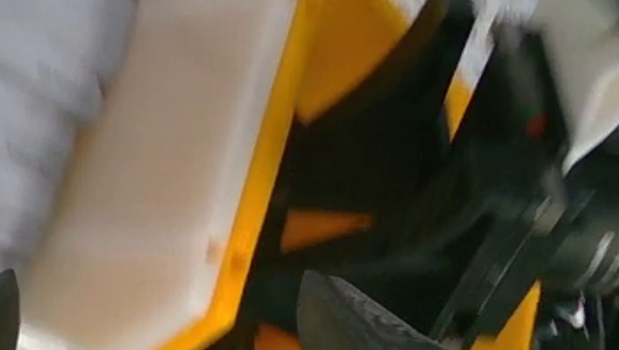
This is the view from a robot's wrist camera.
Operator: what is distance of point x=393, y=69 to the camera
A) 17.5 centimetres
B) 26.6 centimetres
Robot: B
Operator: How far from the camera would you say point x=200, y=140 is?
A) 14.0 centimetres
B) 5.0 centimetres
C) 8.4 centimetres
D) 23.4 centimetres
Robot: D
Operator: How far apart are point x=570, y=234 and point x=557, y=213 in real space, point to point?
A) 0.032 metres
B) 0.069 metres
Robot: A
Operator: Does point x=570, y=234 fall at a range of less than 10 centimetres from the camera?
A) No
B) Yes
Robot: A
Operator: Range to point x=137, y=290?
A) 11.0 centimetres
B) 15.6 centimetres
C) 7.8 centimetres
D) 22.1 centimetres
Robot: D
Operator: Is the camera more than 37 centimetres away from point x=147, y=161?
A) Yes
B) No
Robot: B
